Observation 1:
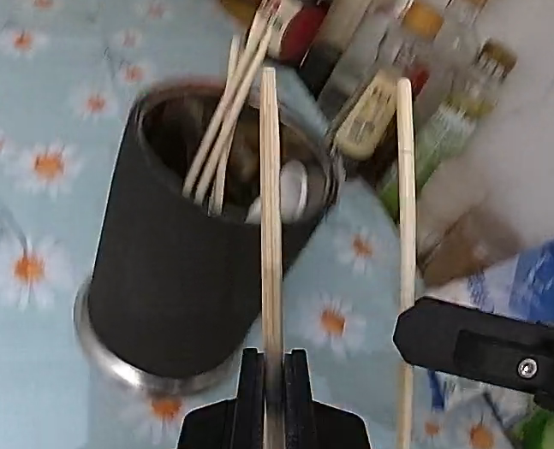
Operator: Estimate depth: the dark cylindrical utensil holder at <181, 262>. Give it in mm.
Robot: 236 millimetres
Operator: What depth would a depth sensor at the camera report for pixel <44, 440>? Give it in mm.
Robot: 268 millimetres
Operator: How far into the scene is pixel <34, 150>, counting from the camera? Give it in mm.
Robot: 416 millimetres
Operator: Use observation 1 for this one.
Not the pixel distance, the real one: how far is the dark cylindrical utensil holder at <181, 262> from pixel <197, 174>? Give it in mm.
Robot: 66 millimetres
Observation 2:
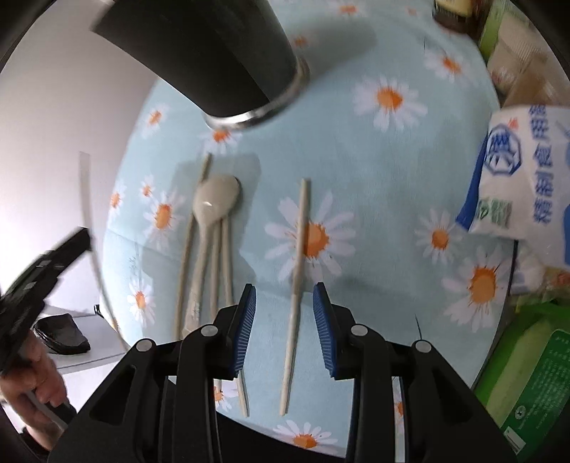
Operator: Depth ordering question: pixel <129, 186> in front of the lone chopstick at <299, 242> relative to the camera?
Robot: no
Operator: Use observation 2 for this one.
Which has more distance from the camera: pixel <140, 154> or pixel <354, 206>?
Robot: pixel <140, 154>
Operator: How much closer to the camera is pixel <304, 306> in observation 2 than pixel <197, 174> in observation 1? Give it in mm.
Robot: 139 millimetres
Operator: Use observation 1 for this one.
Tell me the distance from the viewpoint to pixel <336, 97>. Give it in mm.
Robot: 602 millimetres
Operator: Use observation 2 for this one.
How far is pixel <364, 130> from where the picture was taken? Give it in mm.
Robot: 143 millimetres
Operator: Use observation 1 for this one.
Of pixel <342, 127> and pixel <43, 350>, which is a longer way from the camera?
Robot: pixel <342, 127>
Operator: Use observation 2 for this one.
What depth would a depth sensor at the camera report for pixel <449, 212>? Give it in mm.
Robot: 117 millimetres
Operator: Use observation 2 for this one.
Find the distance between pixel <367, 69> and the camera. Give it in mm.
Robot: 145 millimetres
